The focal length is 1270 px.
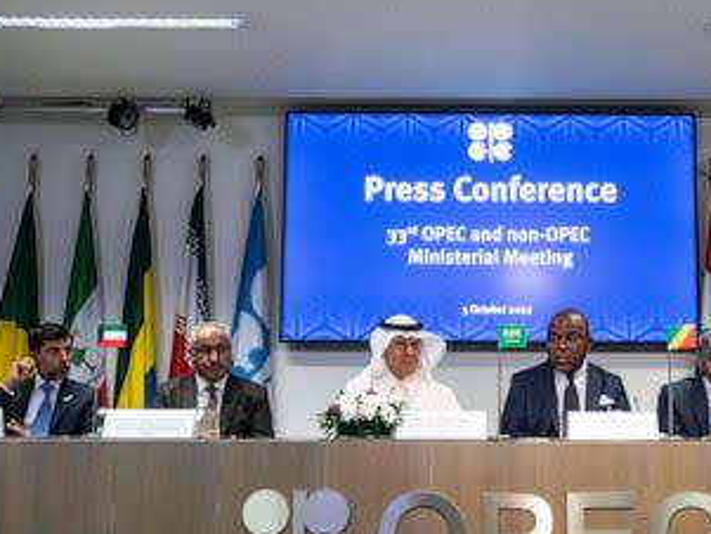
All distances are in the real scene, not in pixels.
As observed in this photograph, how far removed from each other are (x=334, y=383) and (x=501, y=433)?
1.84 m

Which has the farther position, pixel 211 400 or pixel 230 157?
pixel 230 157

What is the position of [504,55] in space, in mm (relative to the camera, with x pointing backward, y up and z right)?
(-6048, 1011, 710)

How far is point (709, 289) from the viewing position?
21.5ft

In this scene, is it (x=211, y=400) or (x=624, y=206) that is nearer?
(x=211, y=400)

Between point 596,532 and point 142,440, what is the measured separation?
4.01ft

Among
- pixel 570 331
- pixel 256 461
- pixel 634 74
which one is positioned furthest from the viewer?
pixel 634 74

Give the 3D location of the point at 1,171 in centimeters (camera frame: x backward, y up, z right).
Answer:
(-717, 52, -191)

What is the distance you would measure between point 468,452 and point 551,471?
0.22 meters

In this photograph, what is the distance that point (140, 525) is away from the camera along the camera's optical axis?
339 centimetres

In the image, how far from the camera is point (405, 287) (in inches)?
261

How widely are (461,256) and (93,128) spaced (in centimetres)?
216

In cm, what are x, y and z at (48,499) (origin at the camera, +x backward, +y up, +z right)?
(-344, -61, -80)

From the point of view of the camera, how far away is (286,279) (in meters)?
6.71

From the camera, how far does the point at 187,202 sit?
23.2 feet

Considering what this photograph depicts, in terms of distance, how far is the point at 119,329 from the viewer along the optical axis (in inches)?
167

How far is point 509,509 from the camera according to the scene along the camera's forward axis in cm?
330

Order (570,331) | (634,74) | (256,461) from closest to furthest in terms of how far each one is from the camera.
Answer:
1. (256,461)
2. (570,331)
3. (634,74)

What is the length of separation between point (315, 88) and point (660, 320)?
2158 mm

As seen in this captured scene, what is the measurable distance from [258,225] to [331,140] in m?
0.59

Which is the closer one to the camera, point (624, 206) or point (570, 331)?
point (570, 331)

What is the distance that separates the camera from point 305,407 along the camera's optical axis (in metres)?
6.75

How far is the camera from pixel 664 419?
504 cm
